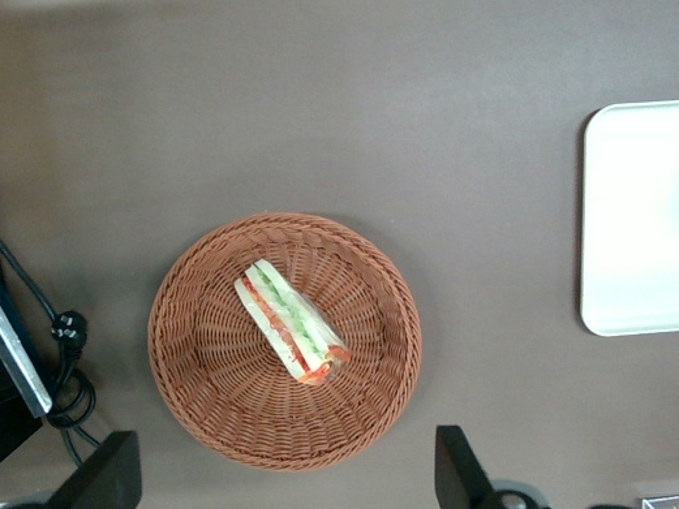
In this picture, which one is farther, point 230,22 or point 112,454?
point 230,22

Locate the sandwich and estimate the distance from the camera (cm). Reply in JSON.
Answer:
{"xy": [293, 322], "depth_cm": 50.0}

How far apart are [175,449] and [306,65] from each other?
48.2 centimetres

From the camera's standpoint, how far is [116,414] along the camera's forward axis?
0.618 meters

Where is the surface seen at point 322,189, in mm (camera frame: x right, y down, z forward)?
(-18, -72, 567)

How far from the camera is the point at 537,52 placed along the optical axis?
21.25 inches

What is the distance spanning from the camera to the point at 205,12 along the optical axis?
0.536 metres

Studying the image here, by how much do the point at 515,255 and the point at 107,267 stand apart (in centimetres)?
47.0

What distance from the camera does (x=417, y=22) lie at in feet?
1.756

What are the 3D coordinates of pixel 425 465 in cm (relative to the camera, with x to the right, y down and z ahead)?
(10.9, 26.6, 62.7)

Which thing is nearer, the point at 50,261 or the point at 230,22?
the point at 230,22

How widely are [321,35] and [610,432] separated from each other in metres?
0.587

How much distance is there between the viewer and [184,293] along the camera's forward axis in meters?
0.552

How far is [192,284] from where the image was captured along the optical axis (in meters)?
0.553

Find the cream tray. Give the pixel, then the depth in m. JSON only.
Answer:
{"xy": [649, 233], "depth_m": 0.573}

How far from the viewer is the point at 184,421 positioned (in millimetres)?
559

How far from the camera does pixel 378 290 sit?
1.834 feet

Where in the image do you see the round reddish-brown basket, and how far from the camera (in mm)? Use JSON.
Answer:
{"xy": [207, 389], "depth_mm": 590}

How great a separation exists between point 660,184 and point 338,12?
0.406m
